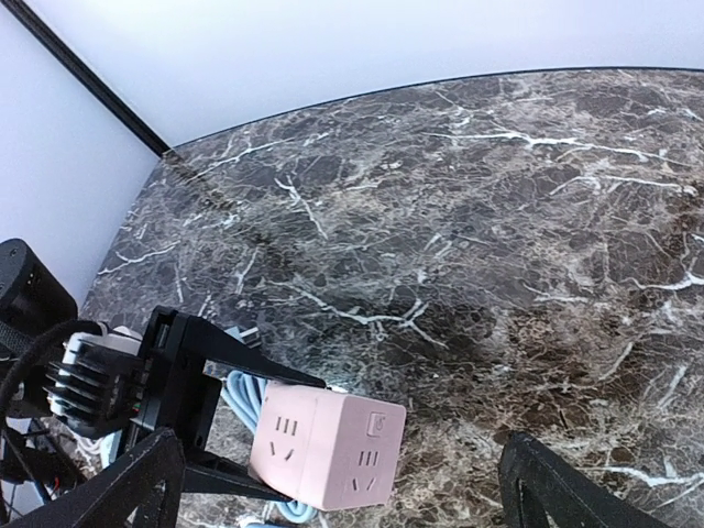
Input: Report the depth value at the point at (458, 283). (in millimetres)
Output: I'd say 342 mm.
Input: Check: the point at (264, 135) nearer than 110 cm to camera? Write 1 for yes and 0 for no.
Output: 1
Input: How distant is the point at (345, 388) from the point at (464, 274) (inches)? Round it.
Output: About 6 in apart.
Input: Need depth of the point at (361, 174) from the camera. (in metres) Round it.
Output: Somewhere near 0.48 m.
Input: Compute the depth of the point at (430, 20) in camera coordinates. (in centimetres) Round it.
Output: Around 45 cm.
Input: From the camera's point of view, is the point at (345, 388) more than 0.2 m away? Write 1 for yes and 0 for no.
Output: 1
